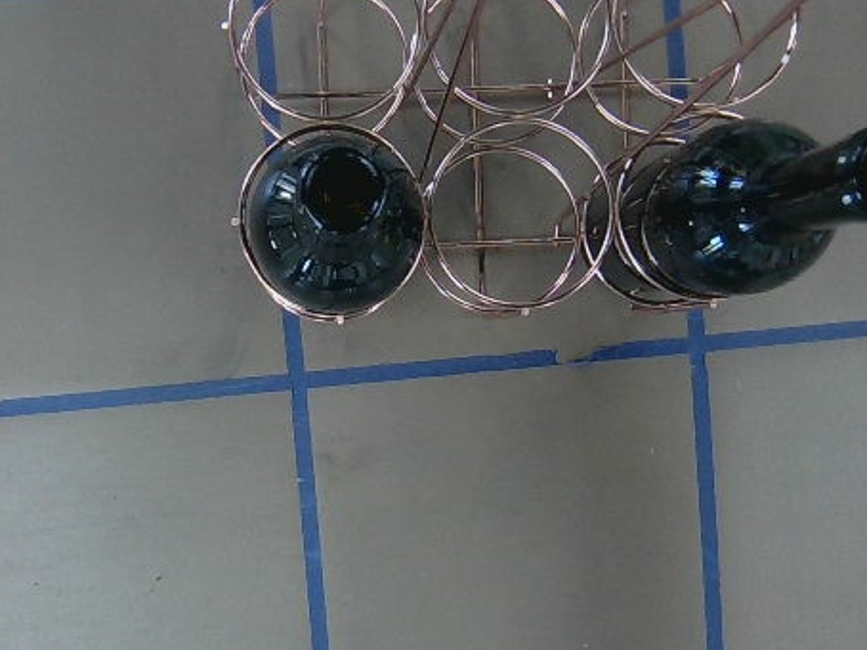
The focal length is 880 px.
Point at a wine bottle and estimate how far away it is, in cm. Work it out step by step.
Location: (741, 205)
Edges: (739, 122), (814, 261)
Size in pixels = sqrt((814 - 739)**2 + (261 - 122)**2) = 158 px
True size ~ 6.4 cm
Distance = focal length * true size / size in pixels = 880 * 6.4 / 158 = 35.6 cm
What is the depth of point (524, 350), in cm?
52.3
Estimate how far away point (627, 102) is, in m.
0.515
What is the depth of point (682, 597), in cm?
53.4
